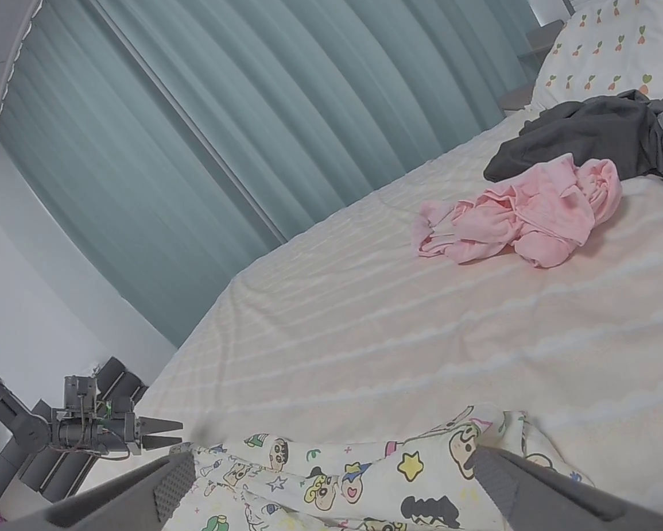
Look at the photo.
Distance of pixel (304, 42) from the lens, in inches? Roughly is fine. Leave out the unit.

48

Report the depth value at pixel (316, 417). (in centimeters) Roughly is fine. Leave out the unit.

37

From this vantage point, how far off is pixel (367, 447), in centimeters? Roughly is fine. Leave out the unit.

28

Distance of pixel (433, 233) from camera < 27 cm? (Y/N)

N

